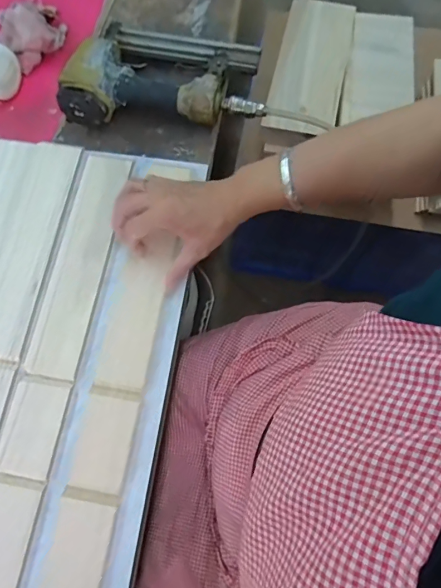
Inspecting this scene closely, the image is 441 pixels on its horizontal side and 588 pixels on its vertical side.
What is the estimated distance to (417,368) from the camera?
0.18 meters

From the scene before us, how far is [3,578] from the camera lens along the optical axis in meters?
0.40

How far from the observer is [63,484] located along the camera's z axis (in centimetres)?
41.6

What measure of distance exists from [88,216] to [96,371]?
0.18m

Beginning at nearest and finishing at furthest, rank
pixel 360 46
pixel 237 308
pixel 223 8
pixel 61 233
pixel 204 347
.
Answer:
pixel 61 233, pixel 204 347, pixel 223 8, pixel 360 46, pixel 237 308

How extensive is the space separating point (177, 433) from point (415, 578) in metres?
0.45

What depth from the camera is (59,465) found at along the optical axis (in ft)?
1.38

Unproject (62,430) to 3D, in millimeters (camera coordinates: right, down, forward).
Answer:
(-163, 140, 428)

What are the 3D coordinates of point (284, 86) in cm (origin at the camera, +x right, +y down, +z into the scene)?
(10.2, -33.2, 66.7)

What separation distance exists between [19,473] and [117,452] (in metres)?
0.10

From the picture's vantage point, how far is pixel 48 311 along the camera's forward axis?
468 mm

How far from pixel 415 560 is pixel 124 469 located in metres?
0.33

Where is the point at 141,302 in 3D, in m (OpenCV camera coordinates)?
(-0.088, 0.009, 0.466)

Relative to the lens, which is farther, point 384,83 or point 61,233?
point 384,83

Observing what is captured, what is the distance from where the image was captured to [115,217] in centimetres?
45.8

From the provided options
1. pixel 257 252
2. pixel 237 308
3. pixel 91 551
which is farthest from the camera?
pixel 237 308

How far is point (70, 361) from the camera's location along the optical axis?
17.73 inches

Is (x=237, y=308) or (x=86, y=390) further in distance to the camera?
(x=237, y=308)

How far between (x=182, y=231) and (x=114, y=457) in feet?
0.79

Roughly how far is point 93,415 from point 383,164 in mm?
365

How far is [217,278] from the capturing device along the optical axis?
3.834 feet

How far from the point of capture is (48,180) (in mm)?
506
